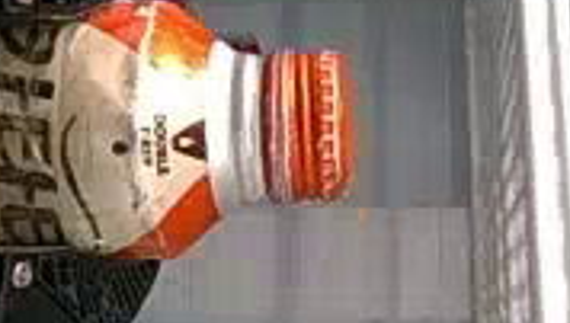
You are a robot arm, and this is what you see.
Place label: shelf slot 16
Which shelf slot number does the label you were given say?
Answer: slot 16
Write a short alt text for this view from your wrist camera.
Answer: A white and orange bottle with an orange cap lies sideways in view above a grey surface.
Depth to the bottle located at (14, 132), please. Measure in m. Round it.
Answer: 0.16
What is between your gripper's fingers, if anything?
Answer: a white and orange bottle
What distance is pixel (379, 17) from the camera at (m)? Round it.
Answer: 0.58
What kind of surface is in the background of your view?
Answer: a plain grey surface
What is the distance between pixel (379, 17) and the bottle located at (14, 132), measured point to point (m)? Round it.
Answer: 0.46
